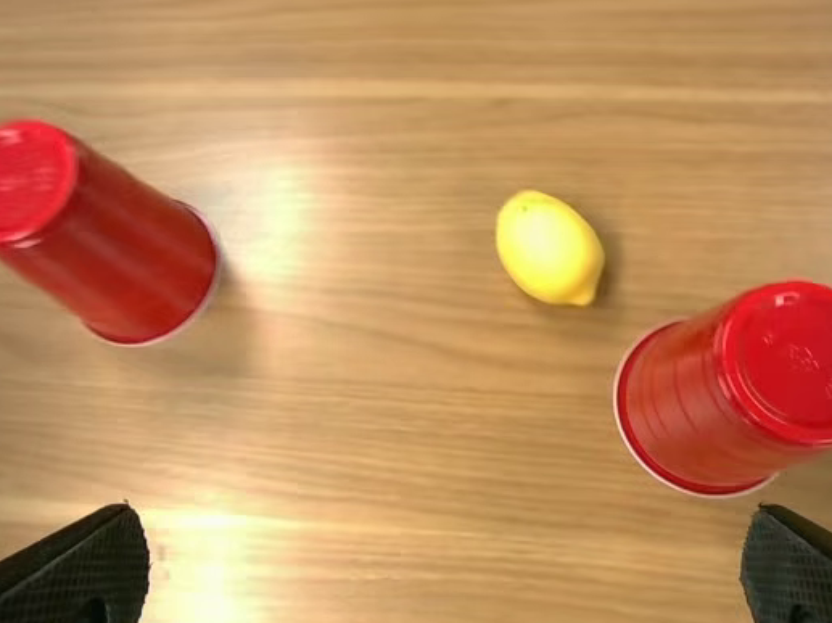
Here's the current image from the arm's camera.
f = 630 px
Sorting detections by x ascending, would the red plastic cup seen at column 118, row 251 come before or after an object sitting exactly at the image centre?
before
If you cut the photo in half but wanted to keep the red plastic cup, which half would you throw away, right or left?
right
